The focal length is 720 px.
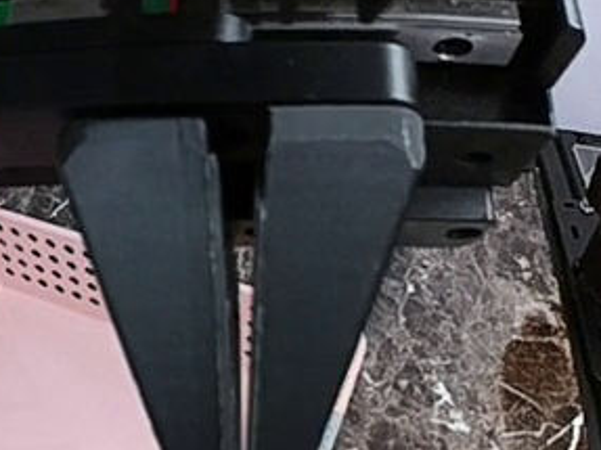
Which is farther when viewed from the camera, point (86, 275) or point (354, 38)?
point (86, 275)

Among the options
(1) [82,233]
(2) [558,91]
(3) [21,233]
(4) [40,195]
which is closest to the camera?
(1) [82,233]

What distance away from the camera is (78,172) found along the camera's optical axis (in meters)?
0.087

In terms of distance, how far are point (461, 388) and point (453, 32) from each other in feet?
1.424

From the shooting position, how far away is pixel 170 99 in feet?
0.287

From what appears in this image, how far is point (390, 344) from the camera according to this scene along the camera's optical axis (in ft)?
1.709

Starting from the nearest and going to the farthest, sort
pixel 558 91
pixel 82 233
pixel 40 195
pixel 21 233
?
pixel 82 233, pixel 21 233, pixel 40 195, pixel 558 91

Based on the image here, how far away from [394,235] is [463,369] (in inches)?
17.67

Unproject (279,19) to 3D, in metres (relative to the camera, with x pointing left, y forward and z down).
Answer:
(0.002, 0.095, -0.028)

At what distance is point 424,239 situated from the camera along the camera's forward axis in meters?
0.142

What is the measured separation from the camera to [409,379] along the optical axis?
1.644ft

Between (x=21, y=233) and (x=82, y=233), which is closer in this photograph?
(x=82, y=233)

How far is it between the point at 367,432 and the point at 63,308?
0.782 ft

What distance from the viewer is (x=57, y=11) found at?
0.300 ft

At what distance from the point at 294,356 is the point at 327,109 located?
1.20 inches

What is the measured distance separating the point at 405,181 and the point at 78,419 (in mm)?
418

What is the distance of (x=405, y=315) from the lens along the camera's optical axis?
0.542m

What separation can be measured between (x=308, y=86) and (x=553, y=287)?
53.6 cm

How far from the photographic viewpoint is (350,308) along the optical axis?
0.087 metres

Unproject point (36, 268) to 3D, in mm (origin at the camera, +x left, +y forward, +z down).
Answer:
(189, 493, 30)

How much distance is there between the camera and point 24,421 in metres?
0.442

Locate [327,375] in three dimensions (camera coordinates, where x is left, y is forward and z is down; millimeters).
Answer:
(-3, 88, 19)

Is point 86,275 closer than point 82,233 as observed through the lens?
No
